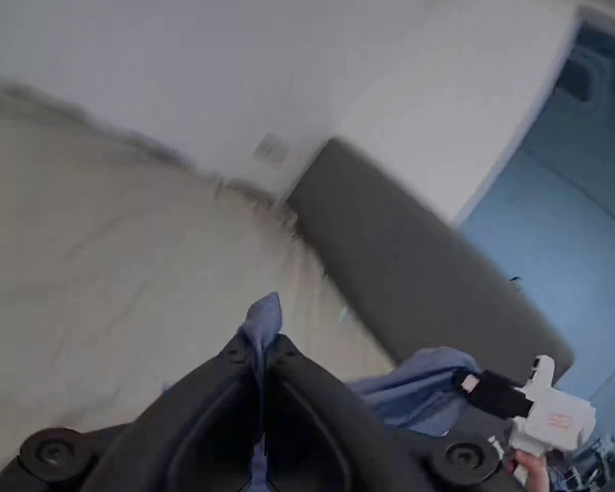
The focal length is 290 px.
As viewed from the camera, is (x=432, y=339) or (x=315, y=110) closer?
(x=432, y=339)

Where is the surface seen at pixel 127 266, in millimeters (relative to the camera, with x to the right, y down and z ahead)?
(-412, 58, 585)

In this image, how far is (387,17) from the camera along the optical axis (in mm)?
1210

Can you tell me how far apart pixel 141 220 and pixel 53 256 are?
0.325m

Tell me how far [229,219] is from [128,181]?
43.3 cm

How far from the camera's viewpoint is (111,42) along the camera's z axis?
0.743 meters

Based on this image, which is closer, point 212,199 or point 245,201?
point 212,199

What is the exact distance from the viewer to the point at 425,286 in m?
0.988

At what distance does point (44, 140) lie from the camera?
0.632 meters

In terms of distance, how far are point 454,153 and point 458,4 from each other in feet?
3.029

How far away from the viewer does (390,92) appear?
133.4cm

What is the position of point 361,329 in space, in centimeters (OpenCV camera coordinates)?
(21.7, 32.6, 111.2)

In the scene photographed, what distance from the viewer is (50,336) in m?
0.339

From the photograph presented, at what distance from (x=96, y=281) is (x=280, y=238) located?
2.927 ft

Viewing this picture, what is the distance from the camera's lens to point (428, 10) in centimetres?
120.0

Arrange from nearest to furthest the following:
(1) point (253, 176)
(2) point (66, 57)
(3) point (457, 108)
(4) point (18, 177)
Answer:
(4) point (18, 177) < (2) point (66, 57) < (3) point (457, 108) < (1) point (253, 176)

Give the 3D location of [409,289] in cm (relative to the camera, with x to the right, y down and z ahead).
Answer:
(37.1, 16.1, 102.7)

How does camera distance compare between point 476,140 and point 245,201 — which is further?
point 245,201

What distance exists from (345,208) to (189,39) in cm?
100.5

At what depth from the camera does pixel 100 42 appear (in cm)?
71.9

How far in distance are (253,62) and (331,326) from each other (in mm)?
1136

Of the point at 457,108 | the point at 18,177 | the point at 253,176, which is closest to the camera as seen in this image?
the point at 18,177

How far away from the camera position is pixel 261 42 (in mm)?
1048
